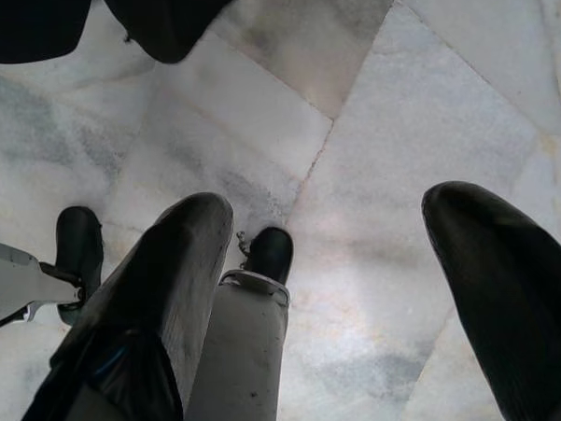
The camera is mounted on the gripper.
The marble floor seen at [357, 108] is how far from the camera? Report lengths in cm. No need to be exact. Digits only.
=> 59
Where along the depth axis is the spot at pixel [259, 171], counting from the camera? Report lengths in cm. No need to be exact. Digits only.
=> 60
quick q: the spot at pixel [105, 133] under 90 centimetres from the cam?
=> yes
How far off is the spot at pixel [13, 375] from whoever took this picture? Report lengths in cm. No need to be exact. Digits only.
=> 61
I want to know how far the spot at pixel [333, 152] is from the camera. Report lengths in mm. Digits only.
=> 597
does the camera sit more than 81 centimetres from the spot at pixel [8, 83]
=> no
